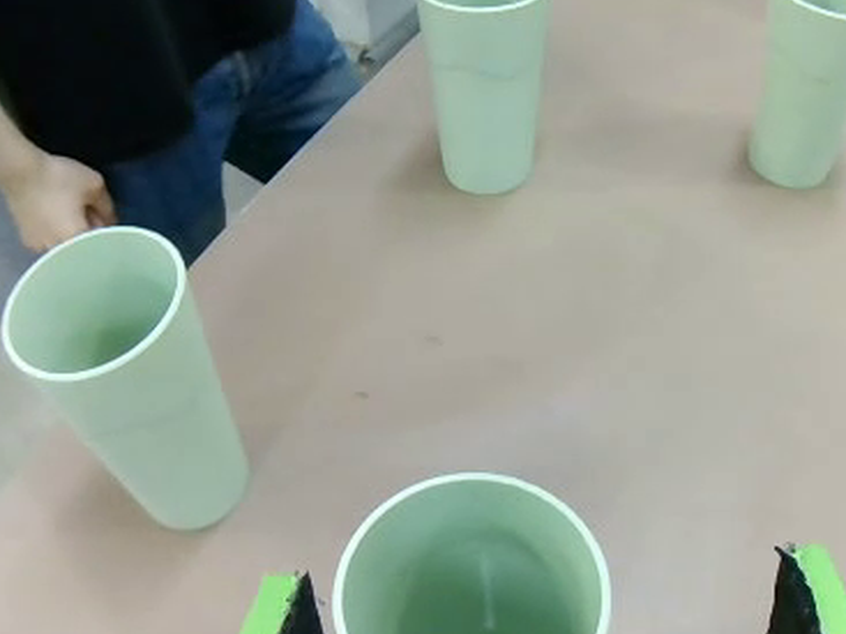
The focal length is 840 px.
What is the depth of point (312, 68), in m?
0.891
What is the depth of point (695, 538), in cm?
43.4
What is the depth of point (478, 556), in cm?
31.8
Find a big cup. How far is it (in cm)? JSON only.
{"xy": [471, 58], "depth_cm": 50.3}
